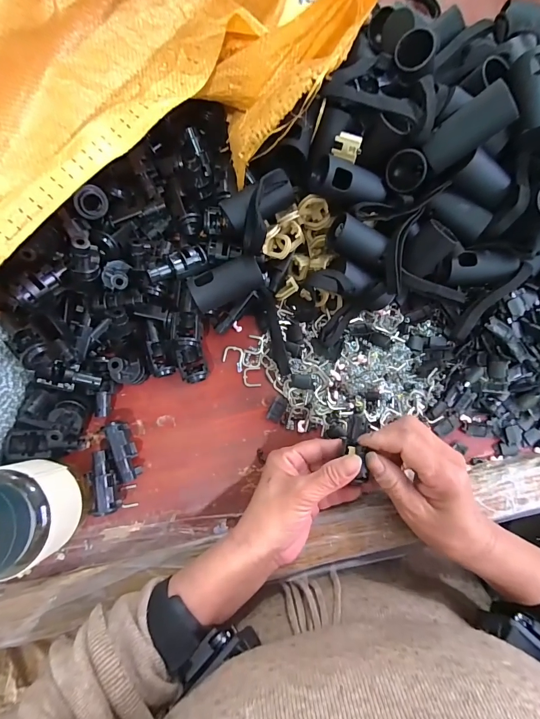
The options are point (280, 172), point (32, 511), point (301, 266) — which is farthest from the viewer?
point (301, 266)

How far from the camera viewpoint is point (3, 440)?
0.288 meters

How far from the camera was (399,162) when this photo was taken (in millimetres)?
329

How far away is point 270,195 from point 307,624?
0.338 m

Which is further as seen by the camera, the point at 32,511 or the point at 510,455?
the point at 510,455

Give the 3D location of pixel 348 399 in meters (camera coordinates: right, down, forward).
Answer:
(0.074, 0.038, 0.325)

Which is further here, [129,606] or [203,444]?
[203,444]

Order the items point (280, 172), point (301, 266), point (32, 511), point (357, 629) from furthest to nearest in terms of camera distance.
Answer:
point (301, 266) → point (280, 172) → point (32, 511) → point (357, 629)

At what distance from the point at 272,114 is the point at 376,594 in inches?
15.18

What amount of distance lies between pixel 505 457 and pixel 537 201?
0.227 meters

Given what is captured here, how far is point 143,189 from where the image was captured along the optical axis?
1.050ft

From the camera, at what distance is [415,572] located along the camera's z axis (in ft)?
1.091

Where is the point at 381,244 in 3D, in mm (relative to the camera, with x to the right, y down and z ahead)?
(96, -98, 294)

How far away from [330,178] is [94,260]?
205 mm

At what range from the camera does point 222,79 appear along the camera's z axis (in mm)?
277

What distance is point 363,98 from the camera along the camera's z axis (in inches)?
10.59

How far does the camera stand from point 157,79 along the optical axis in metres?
0.269

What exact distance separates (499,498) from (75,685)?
0.355 meters

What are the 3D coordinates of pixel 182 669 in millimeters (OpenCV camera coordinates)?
(-62, 219, 243)

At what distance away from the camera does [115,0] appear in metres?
0.253

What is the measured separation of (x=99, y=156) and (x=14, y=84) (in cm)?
6.1

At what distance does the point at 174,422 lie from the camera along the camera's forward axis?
327mm

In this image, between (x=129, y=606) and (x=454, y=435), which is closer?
(x=129, y=606)
